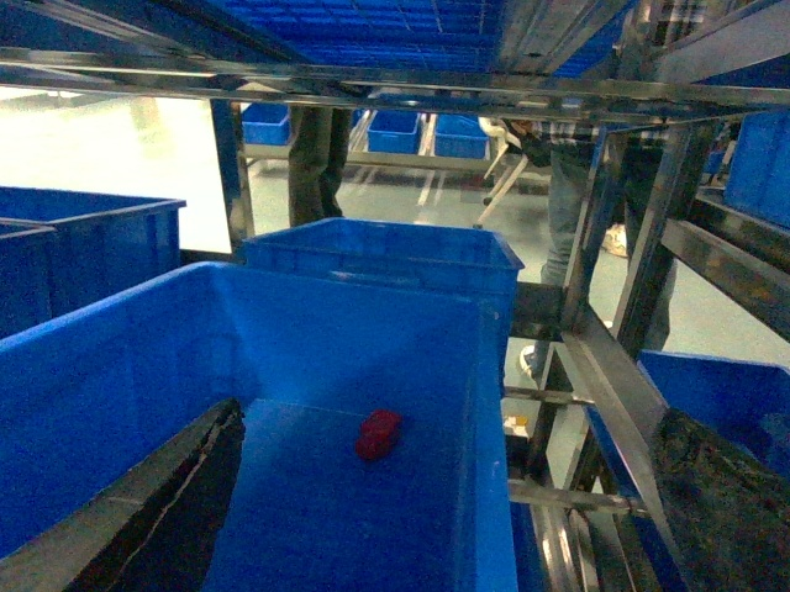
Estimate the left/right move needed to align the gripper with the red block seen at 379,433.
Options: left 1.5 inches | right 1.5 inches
left 1.5 inches
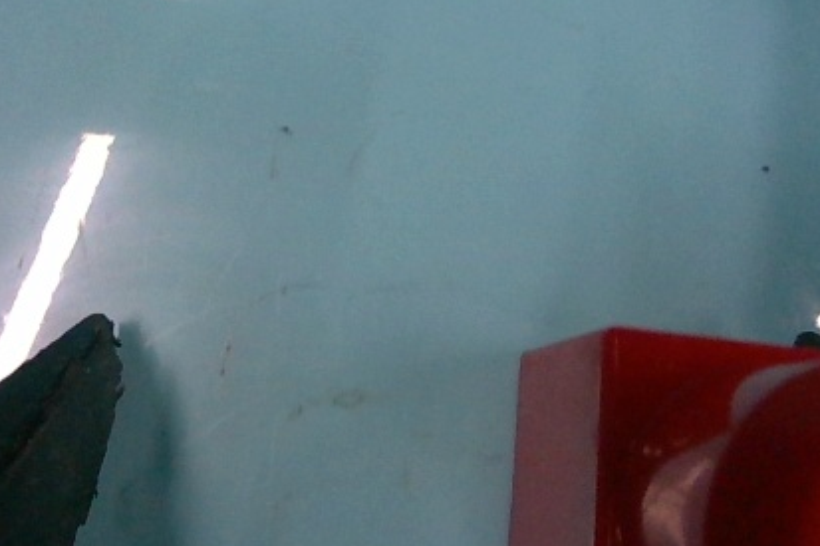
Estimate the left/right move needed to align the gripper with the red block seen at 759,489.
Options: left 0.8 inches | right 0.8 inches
right 0.8 inches
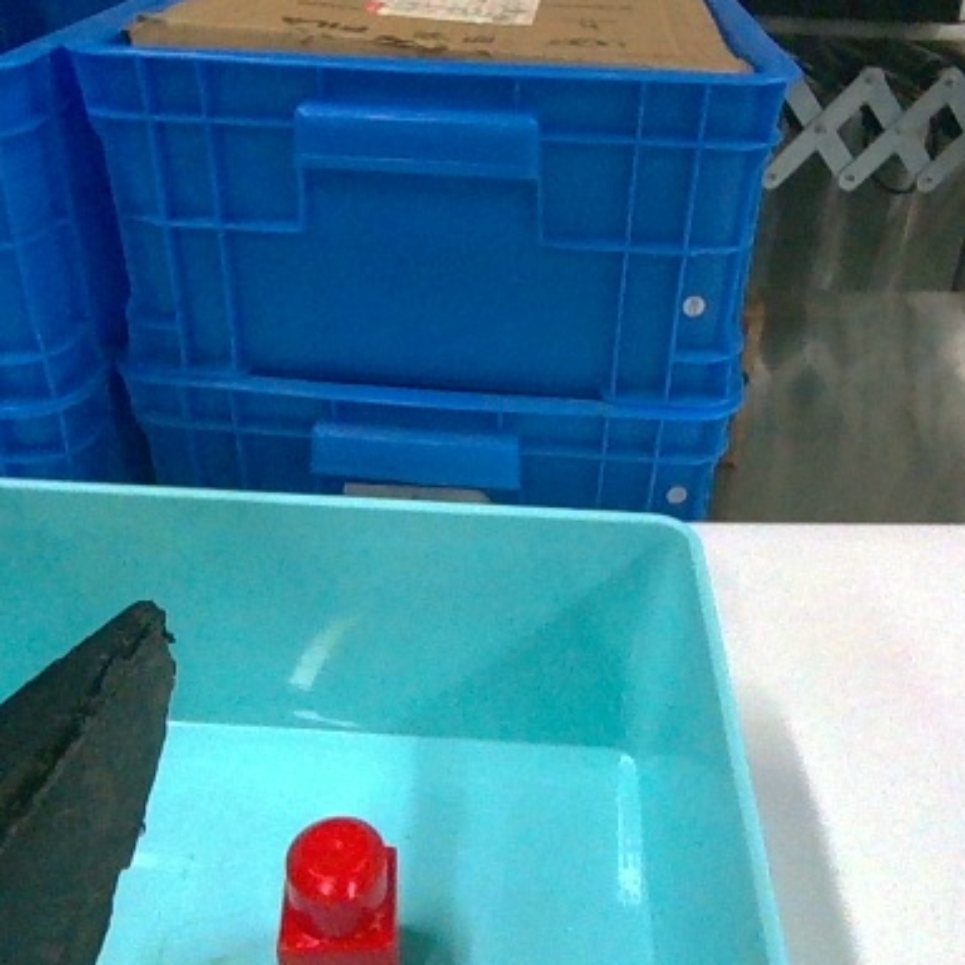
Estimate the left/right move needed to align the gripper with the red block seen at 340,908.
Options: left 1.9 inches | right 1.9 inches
left 1.9 inches
